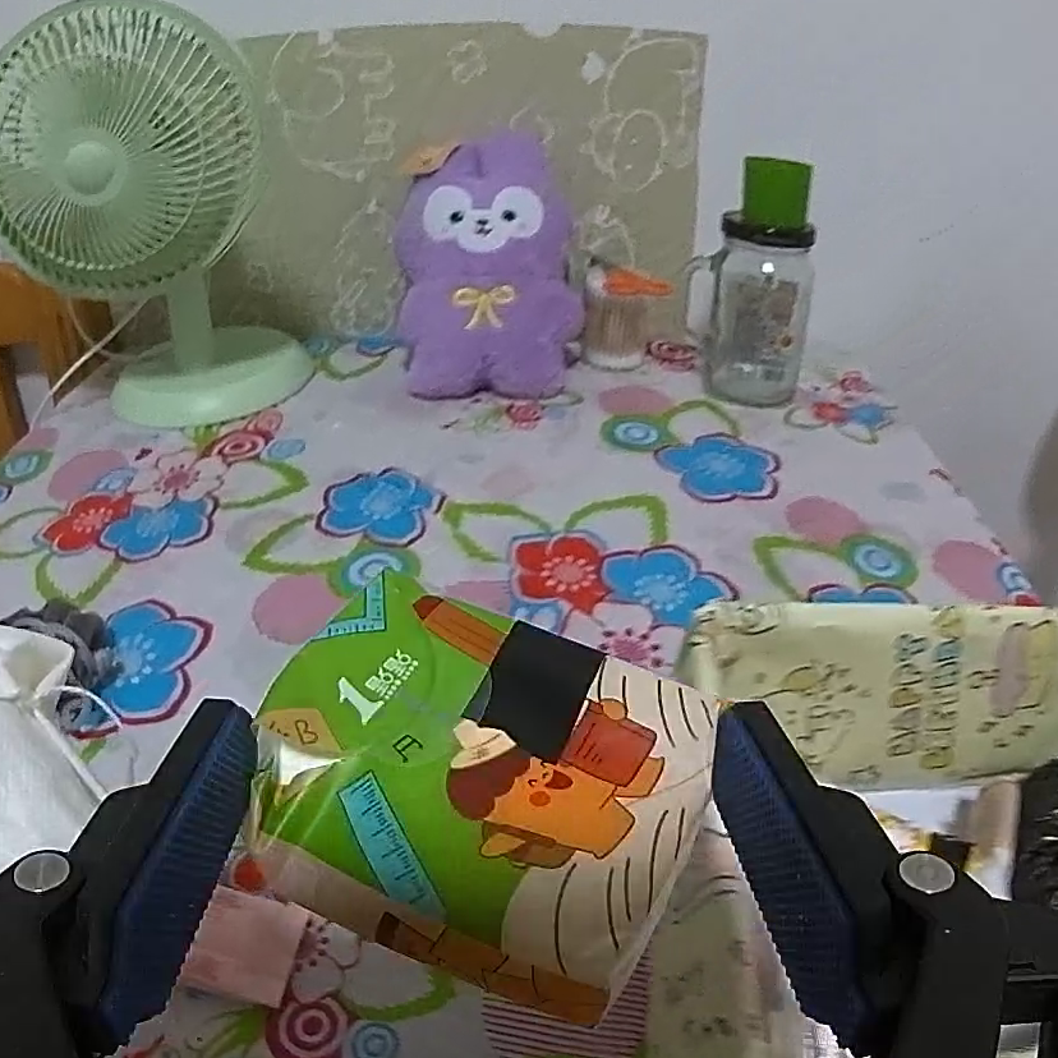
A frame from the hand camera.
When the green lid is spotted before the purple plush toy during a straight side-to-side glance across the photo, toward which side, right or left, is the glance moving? Left
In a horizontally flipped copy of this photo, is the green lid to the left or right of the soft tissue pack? Left
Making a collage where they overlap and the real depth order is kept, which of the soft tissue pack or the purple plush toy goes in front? The soft tissue pack
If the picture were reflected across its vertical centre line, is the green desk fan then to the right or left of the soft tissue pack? Right
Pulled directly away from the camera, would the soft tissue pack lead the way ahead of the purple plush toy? No
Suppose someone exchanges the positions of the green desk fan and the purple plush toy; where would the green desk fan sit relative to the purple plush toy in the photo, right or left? Right
